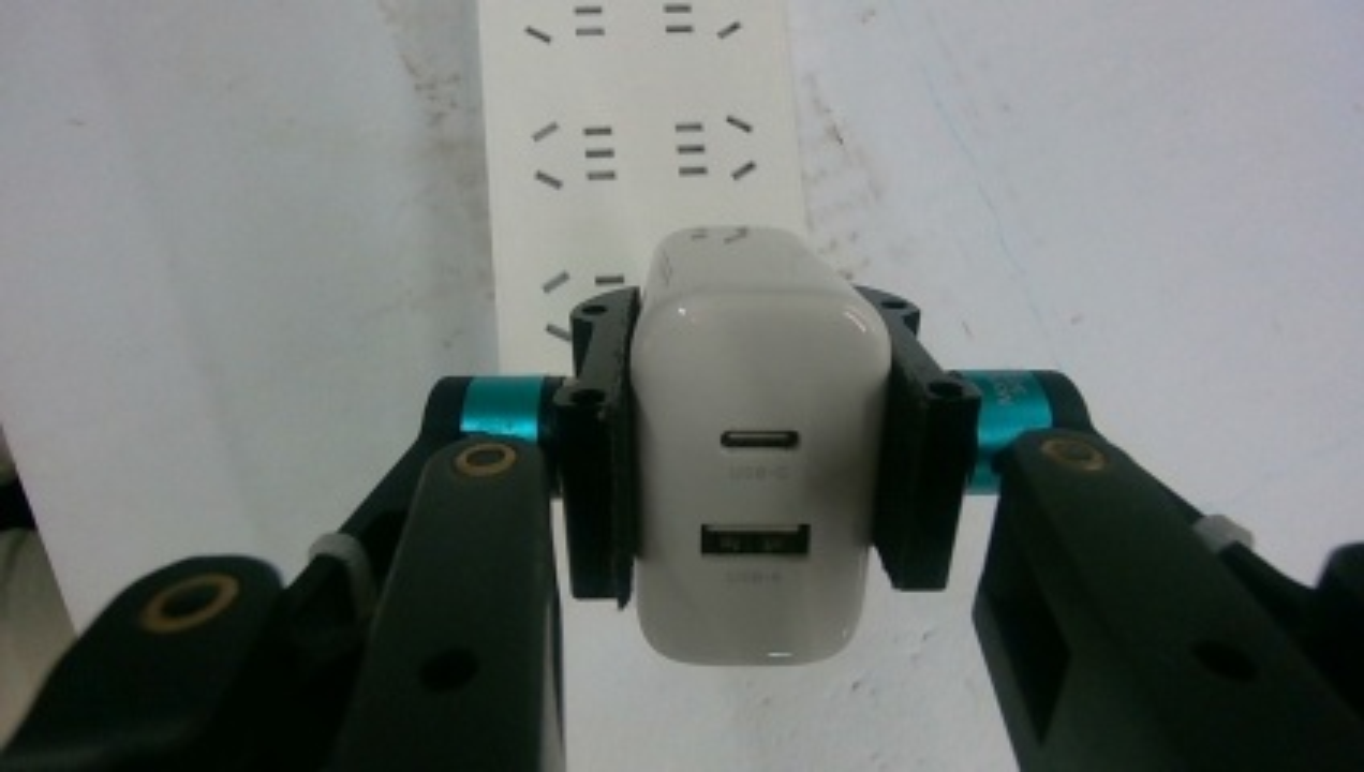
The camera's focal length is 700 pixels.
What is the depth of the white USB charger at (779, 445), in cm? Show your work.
True size ~ 3.1 cm
Opposite edges: (638, 445), (876, 445)
Size in pixels = 876 - 638 = 238 px
Distance = focal length * true size / size in pixels = 700 * 3.1 / 238 = 9.1 cm
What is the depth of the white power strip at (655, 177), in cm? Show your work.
True size ~ 8.5 cm
Opposite edges: (491, 188), (799, 169)
Size in pixels = sqrt((799 - 491)**2 + (188 - 169)**2) = 309 px
Distance = focal length * true size / size in pixels = 700 * 8.5 / 309 = 19.3 cm
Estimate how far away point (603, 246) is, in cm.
18.8
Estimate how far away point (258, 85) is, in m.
0.21
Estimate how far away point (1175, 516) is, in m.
0.06
